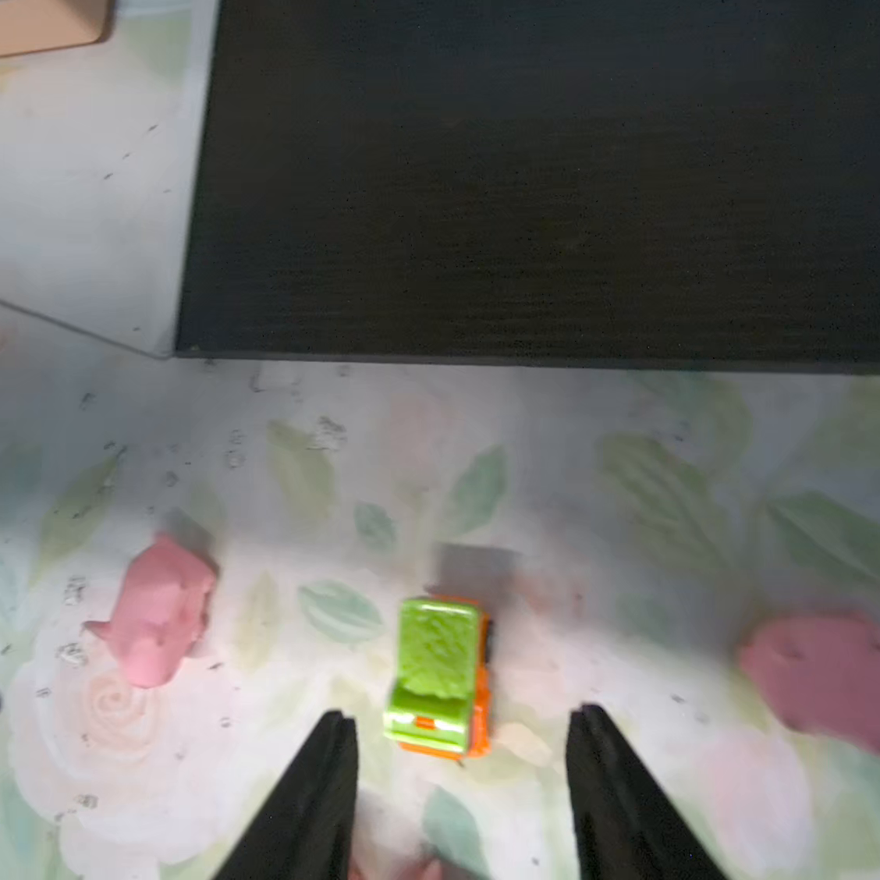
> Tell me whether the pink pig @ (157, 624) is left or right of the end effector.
Left
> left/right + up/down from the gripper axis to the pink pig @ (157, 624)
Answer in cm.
10.4 cm to the left and 5.4 cm down
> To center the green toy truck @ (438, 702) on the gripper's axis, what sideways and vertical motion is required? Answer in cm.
0.4 cm to the left and 5.4 cm down
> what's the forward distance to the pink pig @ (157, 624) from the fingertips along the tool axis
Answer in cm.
7.5 cm
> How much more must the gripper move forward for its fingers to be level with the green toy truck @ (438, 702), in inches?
1.8 in
